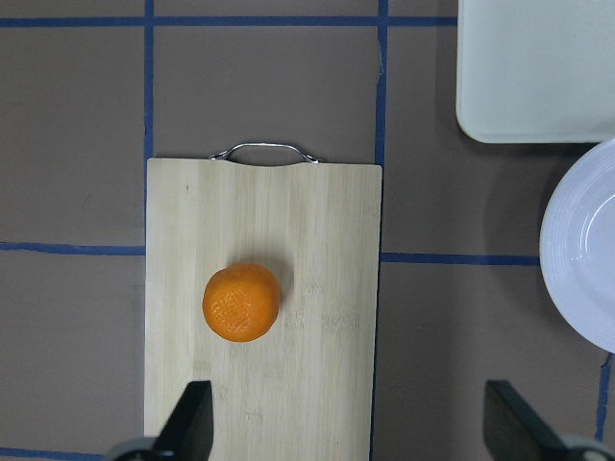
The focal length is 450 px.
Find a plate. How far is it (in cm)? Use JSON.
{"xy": [578, 230], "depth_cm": 42.8}
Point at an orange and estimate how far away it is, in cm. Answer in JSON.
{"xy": [242, 292], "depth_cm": 39.5}
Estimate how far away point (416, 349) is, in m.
0.467
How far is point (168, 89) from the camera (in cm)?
46.4
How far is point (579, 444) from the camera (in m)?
0.462
